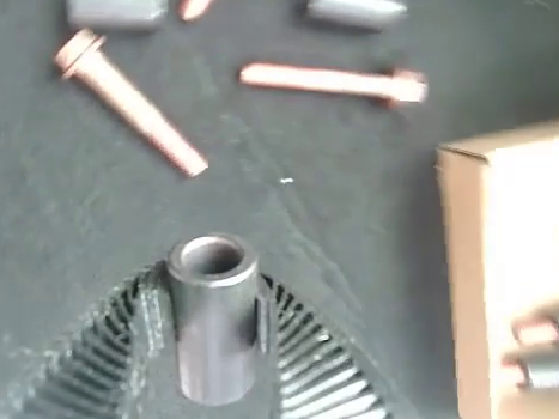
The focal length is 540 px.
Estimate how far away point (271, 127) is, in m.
0.242
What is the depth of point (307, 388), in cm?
9.3
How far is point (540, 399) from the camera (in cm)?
30.3
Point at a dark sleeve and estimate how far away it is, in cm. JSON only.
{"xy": [212, 327], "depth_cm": 11.9}
